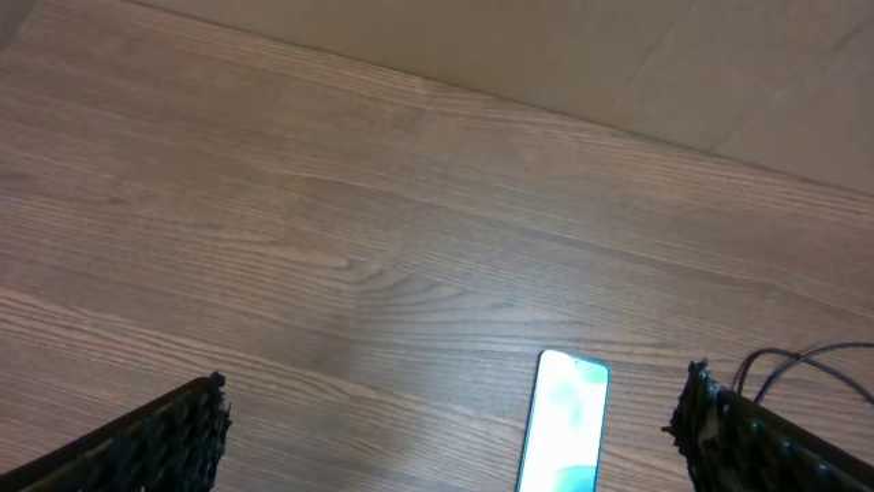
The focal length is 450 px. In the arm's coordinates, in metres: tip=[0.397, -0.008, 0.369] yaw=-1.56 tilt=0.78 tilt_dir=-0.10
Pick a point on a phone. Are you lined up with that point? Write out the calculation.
Phone: pixel (568, 403)
Where the gripper would land if it went straight down: (393, 394)
Gap right in the image ≈ 0.179 m
Gap up in the image ≈ -0.007 m
Image right, in the arm's axes = (cos(yaw), sin(yaw)) = (cos(-1.56), sin(-1.56)) = (0.011, -1.000)
Image up, in the arm's axes = (-sin(yaw), cos(yaw)) = (1.000, 0.011)
Move = gap right × image right + gap up × image up = 0.179 × (0.011, -1.000) + (-0.007) × (1.000, 0.011) = (-0.005, -0.179) m
New position = tip + move = (0.397, -0.008) + (-0.005, -0.179) = (0.392, -0.187) m
Length of the move = √((-0.005)² + (-0.179)²) = 0.179 m
Lined up (within 0.02 m)? 0.179 ≥ 0.02, so no
